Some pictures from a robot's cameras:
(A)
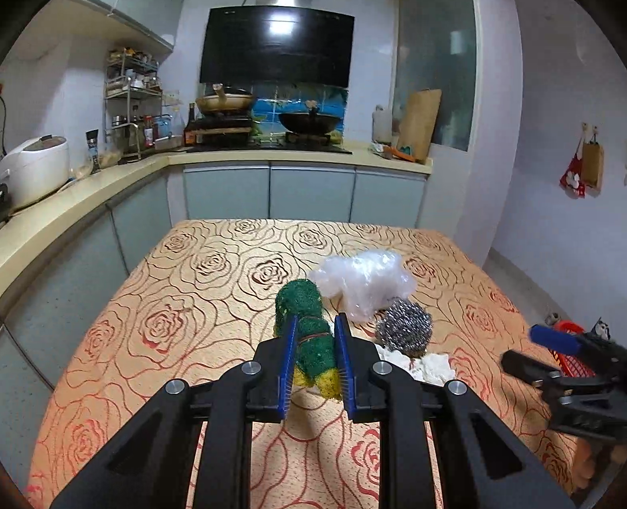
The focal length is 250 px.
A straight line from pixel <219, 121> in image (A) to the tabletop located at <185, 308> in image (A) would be 95 cm long.
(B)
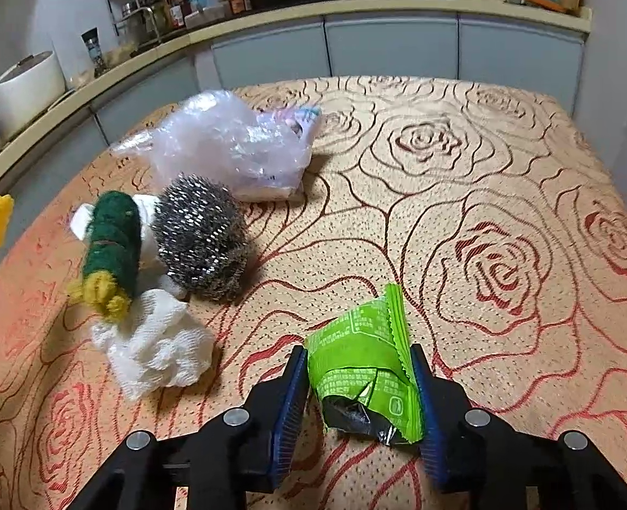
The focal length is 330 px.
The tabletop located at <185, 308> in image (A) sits 28 cm from the camera.
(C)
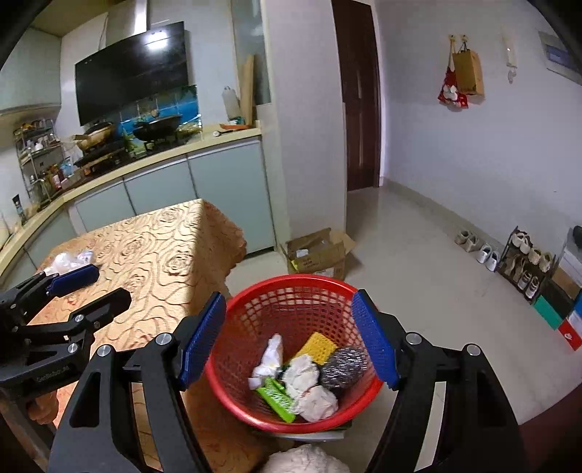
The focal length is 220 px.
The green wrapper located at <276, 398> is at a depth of 22 cm.
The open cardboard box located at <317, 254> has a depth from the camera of 102 cm.
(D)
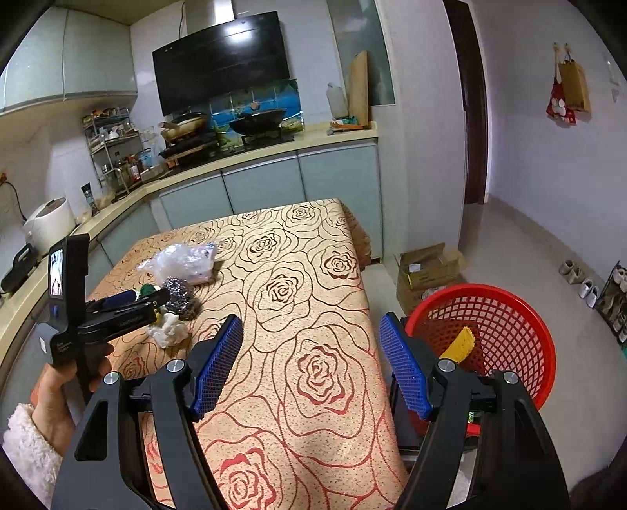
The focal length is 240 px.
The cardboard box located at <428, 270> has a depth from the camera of 94 cm.
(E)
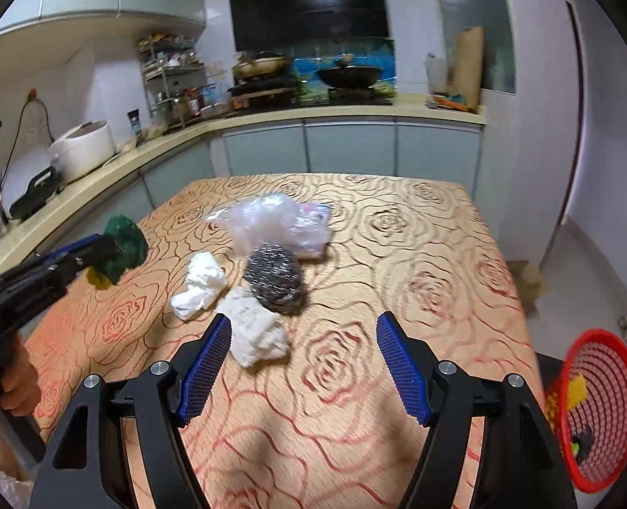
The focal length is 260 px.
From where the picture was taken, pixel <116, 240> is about 16 cm away.
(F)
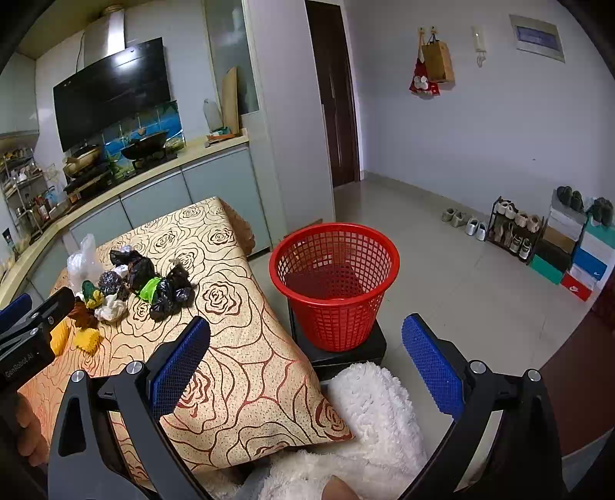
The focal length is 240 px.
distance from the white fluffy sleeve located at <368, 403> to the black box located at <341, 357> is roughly 15 cm
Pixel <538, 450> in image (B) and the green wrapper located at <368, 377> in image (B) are 5 cm apart.
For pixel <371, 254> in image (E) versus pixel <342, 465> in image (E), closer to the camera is pixel <342, 465> in image (E).
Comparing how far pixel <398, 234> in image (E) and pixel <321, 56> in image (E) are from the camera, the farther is pixel <321, 56> in image (E).
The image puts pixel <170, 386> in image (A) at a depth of 6 cm.
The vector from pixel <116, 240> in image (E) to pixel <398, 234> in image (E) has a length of 32 cm.
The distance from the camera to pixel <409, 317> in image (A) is 23 cm.
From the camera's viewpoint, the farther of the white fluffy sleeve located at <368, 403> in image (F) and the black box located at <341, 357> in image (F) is the black box.
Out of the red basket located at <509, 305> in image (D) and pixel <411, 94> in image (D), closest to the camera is the red basket located at <509, 305> in image (D).
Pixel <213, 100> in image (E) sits 121 cm from the camera.
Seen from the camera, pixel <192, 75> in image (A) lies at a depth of 104 cm.
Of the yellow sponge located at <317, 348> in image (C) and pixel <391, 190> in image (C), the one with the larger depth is pixel <391, 190> in image (C).
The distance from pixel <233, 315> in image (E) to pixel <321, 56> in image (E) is 150 cm.
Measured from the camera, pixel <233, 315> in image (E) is 20 cm away.
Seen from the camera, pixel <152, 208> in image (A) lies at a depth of 74 cm.
